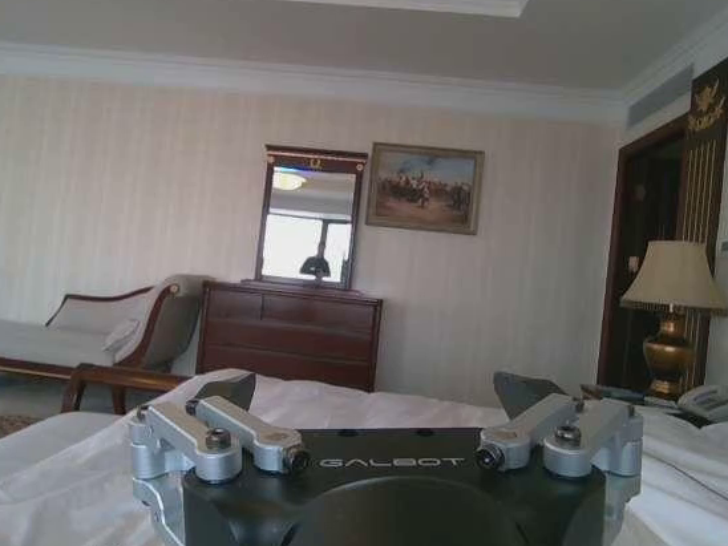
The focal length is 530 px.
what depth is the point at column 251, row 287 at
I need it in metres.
I'd estimate 3.271 m.
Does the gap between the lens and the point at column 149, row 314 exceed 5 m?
no
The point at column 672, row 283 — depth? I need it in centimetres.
That's 232.7 cm.
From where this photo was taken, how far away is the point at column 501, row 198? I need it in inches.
I'd estimate 144.6 in.
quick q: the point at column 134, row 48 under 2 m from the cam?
no
